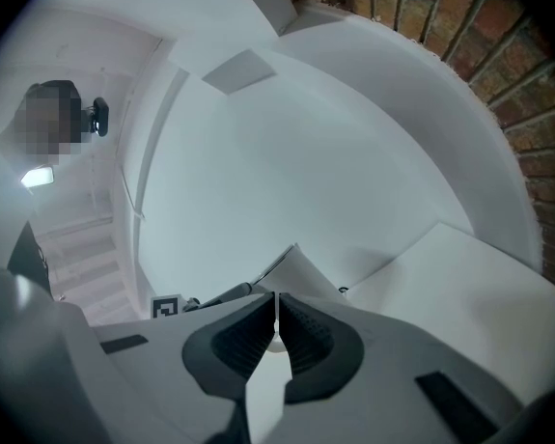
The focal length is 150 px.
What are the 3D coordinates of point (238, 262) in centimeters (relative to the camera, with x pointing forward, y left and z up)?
(60.2, 16.5, -17.2)

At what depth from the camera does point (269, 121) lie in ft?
1.40

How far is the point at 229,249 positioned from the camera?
0.61 metres

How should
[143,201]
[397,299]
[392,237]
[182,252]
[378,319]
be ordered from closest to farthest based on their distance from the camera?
1. [378,319]
2. [397,299]
3. [392,237]
4. [182,252]
5. [143,201]

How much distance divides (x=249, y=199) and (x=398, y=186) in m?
0.46

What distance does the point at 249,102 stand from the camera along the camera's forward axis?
440mm

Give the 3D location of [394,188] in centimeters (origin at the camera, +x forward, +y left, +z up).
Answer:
(32.0, -30.7, 8.8)

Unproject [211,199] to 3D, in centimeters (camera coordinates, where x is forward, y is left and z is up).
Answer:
(59.9, 28.5, 9.8)

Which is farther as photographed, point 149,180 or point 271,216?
point 149,180

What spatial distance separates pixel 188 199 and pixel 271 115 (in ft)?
1.82

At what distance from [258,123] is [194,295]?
3.535 ft

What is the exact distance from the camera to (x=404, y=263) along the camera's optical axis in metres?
0.29

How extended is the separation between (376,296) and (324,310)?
33.1 cm

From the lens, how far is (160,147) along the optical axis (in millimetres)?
735

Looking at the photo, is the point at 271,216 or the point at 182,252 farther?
the point at 182,252

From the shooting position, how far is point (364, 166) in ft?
1.13

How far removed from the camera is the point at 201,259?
725 mm

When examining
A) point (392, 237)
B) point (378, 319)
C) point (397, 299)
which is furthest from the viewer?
point (392, 237)

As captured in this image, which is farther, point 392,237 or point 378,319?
point 392,237

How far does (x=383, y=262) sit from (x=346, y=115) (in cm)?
42.7

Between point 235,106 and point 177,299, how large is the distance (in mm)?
634

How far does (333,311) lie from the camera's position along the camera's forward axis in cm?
7.3

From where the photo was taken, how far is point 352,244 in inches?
15.57
